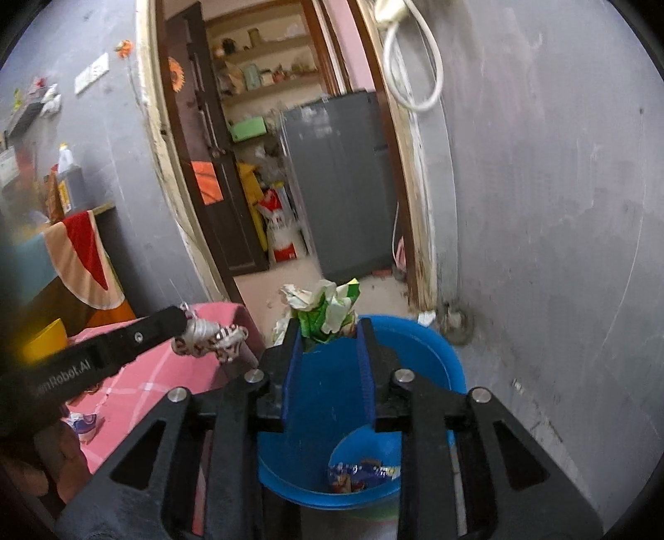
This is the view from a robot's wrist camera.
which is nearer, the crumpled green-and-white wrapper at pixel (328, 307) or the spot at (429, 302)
the crumpled green-and-white wrapper at pixel (328, 307)
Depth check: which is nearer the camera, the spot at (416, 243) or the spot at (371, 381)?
the spot at (371, 381)
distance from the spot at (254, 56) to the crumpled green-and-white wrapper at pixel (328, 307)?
217.9 cm
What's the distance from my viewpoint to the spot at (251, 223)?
152.0 cm
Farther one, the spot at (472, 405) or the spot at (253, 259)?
the spot at (253, 259)
